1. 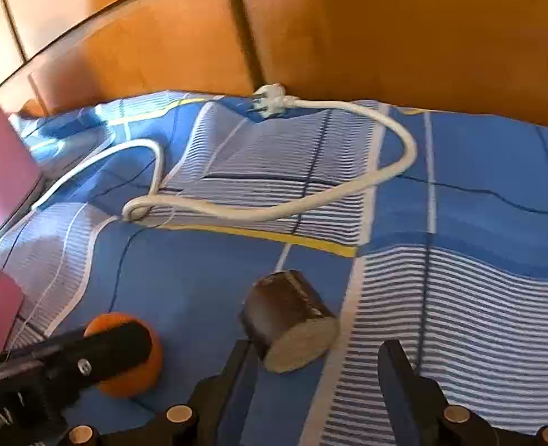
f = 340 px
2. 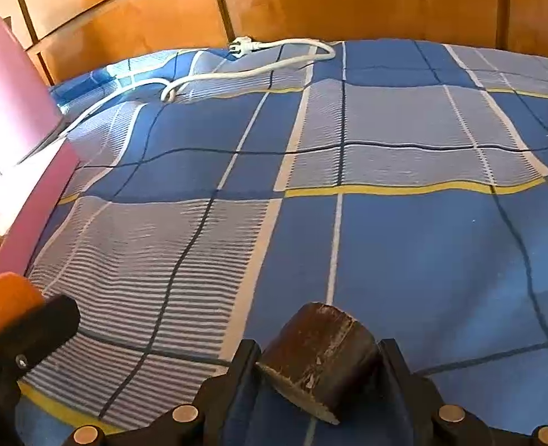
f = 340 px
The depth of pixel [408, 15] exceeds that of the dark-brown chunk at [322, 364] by 28.8 centimeters.
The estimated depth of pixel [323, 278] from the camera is 15.3 centimeters.
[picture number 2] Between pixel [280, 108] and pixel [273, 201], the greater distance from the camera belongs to pixel [280, 108].
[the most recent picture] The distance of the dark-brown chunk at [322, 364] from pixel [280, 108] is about 24.6 centimeters.
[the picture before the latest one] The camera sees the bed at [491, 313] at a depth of 12.4 centimeters.
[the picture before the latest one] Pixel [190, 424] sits 7.0 centimeters from the camera.
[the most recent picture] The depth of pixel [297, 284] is 15.3 centimeters.
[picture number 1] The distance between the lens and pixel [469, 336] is 12.1 centimeters.
